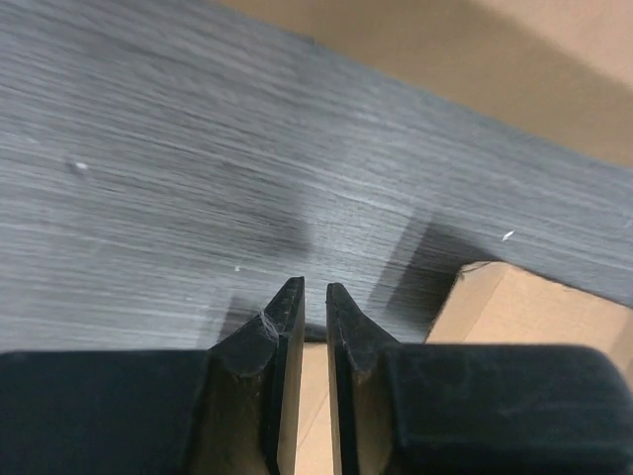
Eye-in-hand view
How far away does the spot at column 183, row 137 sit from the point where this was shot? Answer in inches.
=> 5.2
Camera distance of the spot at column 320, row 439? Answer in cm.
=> 21.3
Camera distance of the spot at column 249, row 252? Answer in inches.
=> 6.2
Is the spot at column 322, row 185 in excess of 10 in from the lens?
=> no
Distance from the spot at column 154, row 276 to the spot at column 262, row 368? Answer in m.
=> 0.103
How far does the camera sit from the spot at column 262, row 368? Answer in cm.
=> 6.3
